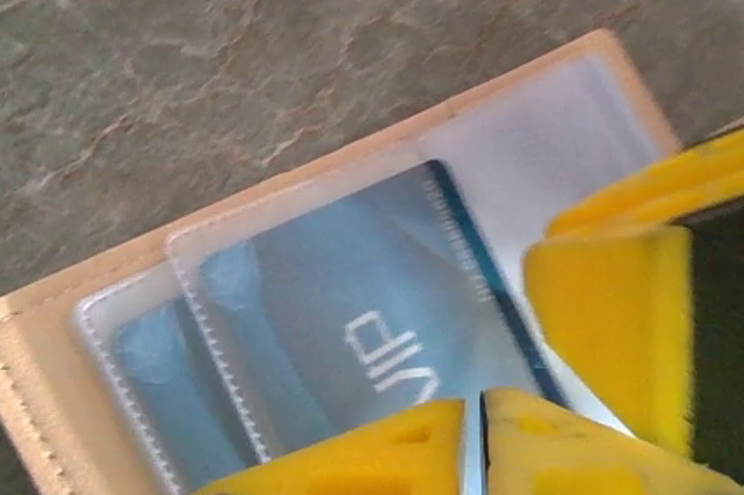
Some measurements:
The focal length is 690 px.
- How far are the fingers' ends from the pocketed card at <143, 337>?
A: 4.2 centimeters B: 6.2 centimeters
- B
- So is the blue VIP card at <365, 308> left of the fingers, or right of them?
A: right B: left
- B
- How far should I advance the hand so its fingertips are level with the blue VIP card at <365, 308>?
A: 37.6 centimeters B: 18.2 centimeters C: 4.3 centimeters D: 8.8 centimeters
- C
